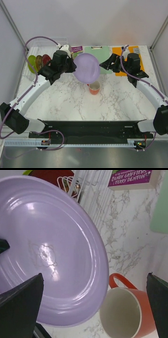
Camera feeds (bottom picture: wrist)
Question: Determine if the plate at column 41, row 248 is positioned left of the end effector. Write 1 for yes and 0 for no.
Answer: 1

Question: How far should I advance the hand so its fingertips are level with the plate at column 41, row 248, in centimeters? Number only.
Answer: 8.0

